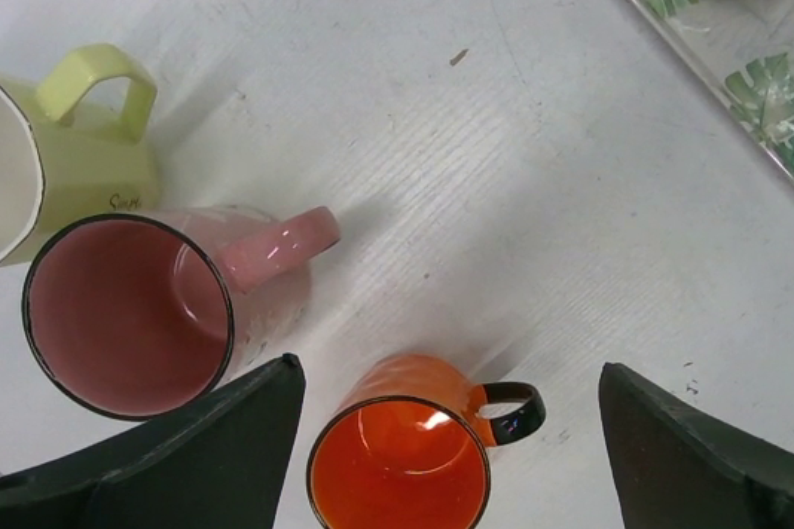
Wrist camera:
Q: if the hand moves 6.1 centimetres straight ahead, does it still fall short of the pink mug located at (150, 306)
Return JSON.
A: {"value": true}
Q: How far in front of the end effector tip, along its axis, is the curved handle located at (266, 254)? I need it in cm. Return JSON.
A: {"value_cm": 8.6}
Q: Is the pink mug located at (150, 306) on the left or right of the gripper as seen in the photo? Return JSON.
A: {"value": "left"}
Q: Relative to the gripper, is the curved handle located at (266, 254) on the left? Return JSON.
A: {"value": true}
